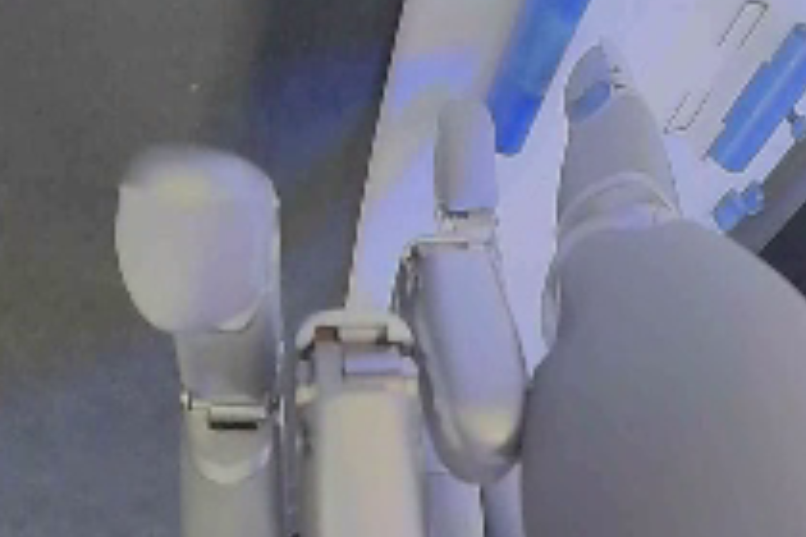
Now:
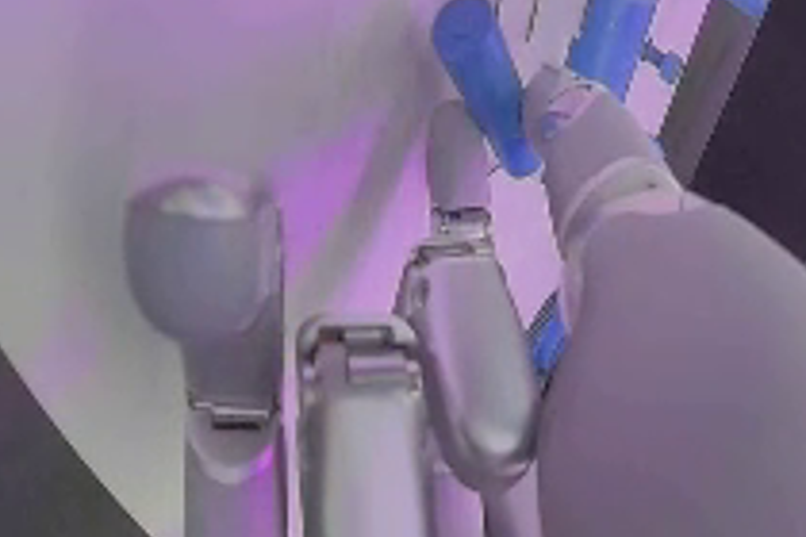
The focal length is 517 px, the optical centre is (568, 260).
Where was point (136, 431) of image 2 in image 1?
[426, 157]
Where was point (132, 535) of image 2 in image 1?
[350, 249]
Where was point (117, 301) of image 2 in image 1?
[486, 53]
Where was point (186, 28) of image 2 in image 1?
out of view
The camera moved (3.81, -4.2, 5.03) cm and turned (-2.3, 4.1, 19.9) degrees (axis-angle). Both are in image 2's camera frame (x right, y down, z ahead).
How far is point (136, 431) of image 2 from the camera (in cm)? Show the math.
Match in image 1: (426, 157)
Lens distortion: too large to triangulate
Depth: about 8.8 cm
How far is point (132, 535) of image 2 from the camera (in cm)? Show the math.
Match in image 1: (350, 249)
Lens distortion: too large to triangulate
Depth: about 10.2 cm
